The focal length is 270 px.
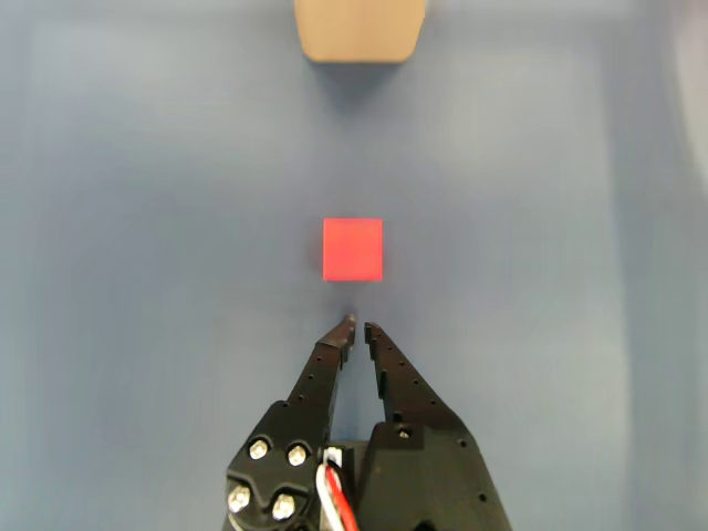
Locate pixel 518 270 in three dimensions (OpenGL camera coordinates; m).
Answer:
(0.112, -0.003, -0.177)

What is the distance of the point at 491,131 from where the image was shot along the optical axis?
19.2 centimetres

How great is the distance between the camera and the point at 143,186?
7.35 inches

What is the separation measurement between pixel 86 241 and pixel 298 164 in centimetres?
15.0

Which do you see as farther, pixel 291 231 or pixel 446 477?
pixel 291 231

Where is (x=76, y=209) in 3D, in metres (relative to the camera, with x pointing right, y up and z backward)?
(-0.183, 0.038, -0.184)

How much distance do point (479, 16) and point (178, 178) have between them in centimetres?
25.8

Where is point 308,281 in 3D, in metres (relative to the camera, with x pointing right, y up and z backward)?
(-0.025, -0.011, -0.177)

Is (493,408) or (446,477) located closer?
(446,477)

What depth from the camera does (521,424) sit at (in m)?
0.17

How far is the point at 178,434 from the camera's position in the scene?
0.17 metres

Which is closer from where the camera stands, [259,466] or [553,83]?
[259,466]

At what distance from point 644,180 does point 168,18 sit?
1.218ft

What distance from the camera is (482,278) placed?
0.577 ft

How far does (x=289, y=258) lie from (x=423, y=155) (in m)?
0.12

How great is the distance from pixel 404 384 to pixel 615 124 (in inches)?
9.58

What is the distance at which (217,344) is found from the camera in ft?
0.56

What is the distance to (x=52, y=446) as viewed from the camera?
0.16 meters

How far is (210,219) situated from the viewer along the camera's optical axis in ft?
0.60

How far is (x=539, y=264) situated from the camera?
0.583 ft

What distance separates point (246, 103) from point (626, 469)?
0.35m
